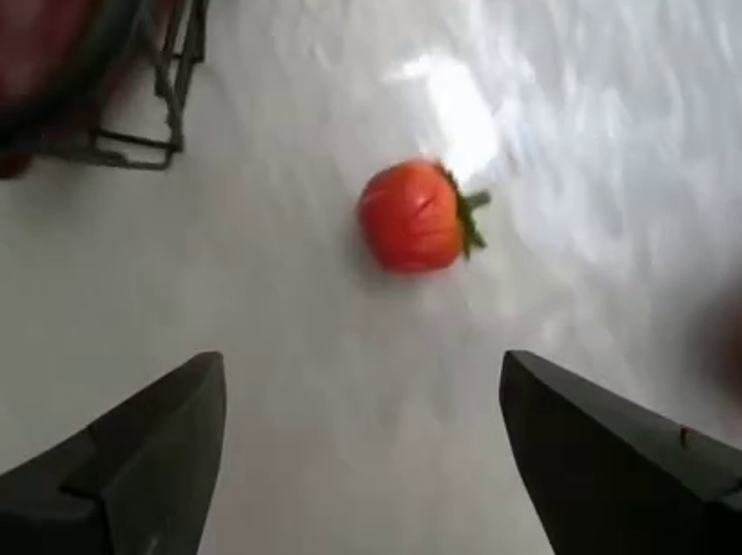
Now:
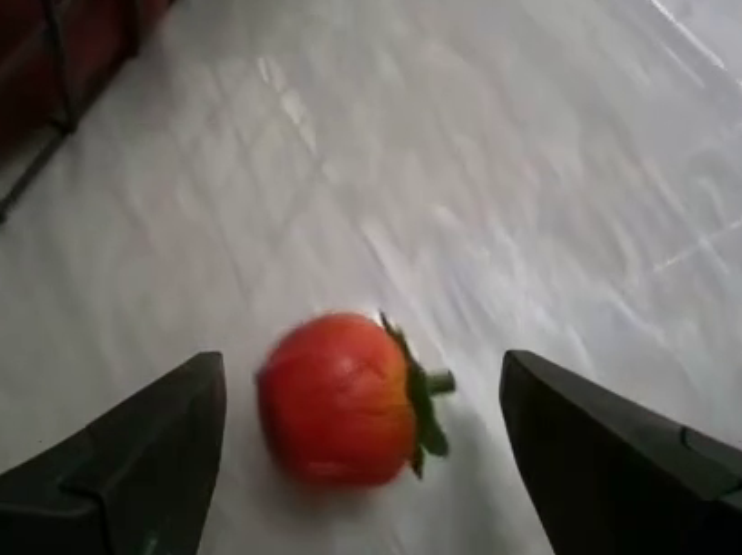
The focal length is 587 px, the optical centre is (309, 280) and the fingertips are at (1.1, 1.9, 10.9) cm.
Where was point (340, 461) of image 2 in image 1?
[410, 261]
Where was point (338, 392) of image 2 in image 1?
[409, 221]
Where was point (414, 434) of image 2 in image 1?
[461, 239]
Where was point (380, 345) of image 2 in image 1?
[438, 186]
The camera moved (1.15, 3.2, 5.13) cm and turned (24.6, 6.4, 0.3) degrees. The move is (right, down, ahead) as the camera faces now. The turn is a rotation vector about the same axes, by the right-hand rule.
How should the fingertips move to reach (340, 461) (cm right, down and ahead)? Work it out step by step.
In image 1: (410, 261)
Lens distortion: small
With the camera's turn undone = (410, 261) rotated by (-24.6, -6.4, -0.3) degrees = (349, 524)
Shift in y = 524 - 461 = 63 px
Pixels from centre = 524 - 280 = 244 px
Depth = (focal length * move down - pixels from centre * move ahead) / shift = (587 * 3.2 - 244 * 5.13) / 63 = (1878.4 - 1251.72) / 63 = 626.68 / 63 = 9.9 cm
Right of the camera = (x - centre x) * depth / focal length = (340 - 309) * 9.9 / 587 = 0.5 cm
Down from the camera = (y - centre y) * depth / focal length = (461 - 280) * 9.9 / 587 = 3.1 cm
Offset = (right, down, depth) - fingertips = (0.5, 3.1, 9.9) - (1.1, 1.9, 10.9) = (-0.6, 1.2, -1.0) cm
Between the fingers? yes
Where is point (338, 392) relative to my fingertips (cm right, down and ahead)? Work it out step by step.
In image 1: (409, 221)
Lens distortion: small
With the camera's turn undone = (409, 221) rotated by (-24.6, -6.4, -0.3) degrees = (345, 479)
Shift in y = 479 - 392 = 87 px
Pixels from centre = 479 - 280 = 199 px
Depth = (focal length * move down - pixels from centre * move ahead) / shift = (587 * 3.2 - 199 * 5.13) / 87 = (1878.4 - 1020.87) / 87 = 857.53 / 87 = 9.9 cm
Right of the camera = (x - centre x) * depth / focal length = (338 - 309) * 9.9 / 587 = 0.5 cm
Down from the camera = (y - centre y) * depth / focal length = (392 - 280) * 9.9 / 587 = 1.9 cm
Offset = (right, down, depth) - fingertips = (0.5, 1.9, 9.9) - (1.1, 1.9, 10.9) = (-0.6, 0.0, -1.0) cm
Between the fingers? yes
